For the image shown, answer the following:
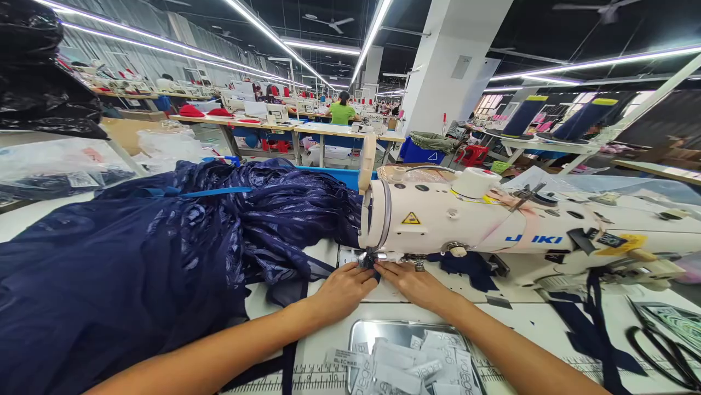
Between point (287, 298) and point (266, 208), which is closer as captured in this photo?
point (287, 298)

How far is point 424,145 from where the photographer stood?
7.388 feet

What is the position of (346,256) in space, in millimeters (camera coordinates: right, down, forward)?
(-26, 166, 368)

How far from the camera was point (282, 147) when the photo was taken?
3.101 m

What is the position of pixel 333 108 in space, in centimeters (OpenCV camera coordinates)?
(-38.0, -175.9, 259.3)

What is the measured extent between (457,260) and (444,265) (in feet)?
0.100

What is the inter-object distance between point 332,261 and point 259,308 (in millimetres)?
143

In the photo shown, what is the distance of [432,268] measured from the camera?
35.9 centimetres

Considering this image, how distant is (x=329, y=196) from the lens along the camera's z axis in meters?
0.403

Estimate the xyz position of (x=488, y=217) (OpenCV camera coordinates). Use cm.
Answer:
(14.4, 2.9, 19.4)

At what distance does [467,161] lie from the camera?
3865mm

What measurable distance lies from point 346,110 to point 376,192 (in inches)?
114.54

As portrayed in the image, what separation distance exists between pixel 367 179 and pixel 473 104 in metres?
2.984

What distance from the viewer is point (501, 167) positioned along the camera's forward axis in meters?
3.841

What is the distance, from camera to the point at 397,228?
186mm

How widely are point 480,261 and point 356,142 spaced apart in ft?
6.606

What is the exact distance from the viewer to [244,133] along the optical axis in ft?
5.903

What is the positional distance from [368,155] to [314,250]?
29.1 centimetres

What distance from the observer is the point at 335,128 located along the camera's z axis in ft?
5.925
